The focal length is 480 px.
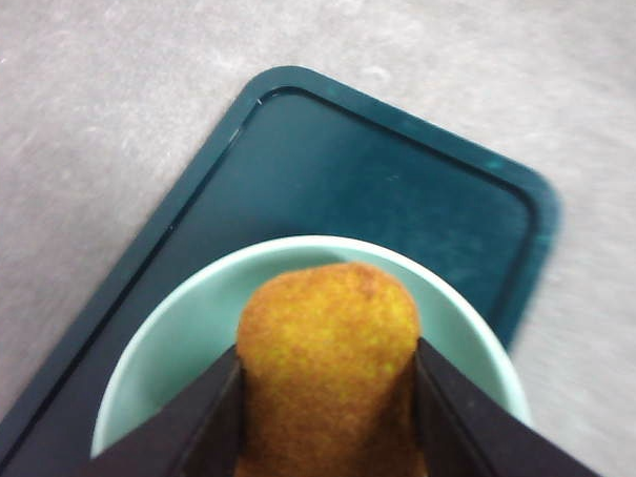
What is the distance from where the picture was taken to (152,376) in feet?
0.49

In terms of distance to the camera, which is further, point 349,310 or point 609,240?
point 609,240

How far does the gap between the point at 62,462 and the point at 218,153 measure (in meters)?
0.14

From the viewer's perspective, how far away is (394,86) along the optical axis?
249 mm

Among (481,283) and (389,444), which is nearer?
(389,444)

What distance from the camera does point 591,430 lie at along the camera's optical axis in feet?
0.62

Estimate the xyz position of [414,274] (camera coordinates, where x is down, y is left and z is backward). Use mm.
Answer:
(11, -30, -150)

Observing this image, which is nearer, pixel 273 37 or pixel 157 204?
pixel 157 204

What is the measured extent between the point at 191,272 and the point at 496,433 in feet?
0.52

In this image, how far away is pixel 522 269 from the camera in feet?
0.68

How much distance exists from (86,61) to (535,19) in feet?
0.80

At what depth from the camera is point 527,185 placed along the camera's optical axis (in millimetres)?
219

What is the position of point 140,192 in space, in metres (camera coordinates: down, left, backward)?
(-0.022, 0.084, -0.229)

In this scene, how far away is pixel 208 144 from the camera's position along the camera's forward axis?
0.23 meters

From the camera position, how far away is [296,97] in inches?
9.59

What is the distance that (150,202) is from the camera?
0.746 feet

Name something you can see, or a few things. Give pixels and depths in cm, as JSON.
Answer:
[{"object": "golden oval fruit", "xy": [330, 368], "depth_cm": 9.6}, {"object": "flat black tray", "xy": [386, 189], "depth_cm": 22.5}, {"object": "bowl", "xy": [187, 336], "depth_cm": 15.8}]

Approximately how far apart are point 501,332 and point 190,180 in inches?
6.08
